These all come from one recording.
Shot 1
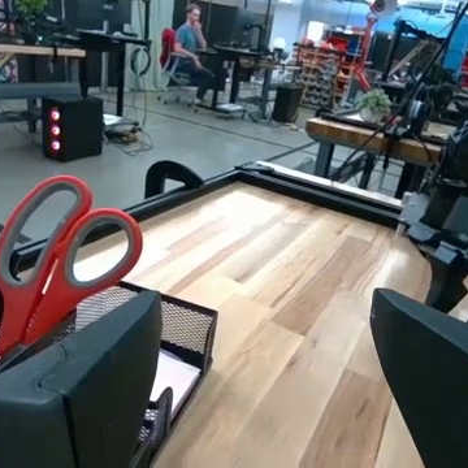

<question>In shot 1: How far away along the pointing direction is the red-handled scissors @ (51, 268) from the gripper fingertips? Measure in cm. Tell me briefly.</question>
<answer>11.1 centimetres.</answer>
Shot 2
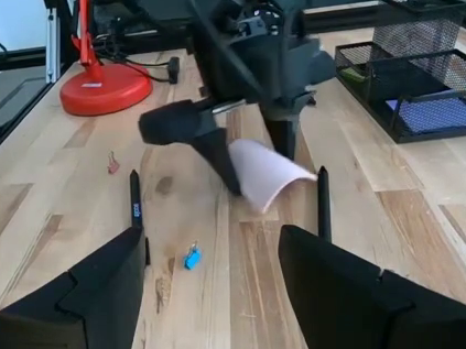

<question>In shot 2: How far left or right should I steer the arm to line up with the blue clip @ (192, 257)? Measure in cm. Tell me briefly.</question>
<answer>Looks like 0.7 centimetres left.</answer>
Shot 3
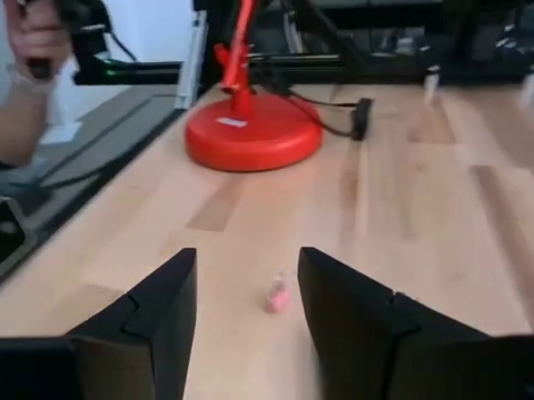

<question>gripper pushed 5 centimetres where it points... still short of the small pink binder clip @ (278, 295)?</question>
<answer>Yes</answer>
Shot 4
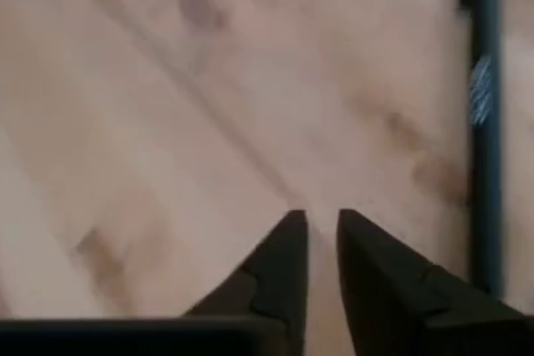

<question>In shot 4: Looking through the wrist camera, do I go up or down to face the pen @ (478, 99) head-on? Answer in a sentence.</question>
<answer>The gripper should go up.</answer>
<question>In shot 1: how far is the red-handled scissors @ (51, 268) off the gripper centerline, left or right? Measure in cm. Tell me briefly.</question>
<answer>Looks like 11.0 centimetres left.</answer>
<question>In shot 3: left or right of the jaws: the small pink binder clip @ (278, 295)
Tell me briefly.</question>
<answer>Right!</answer>
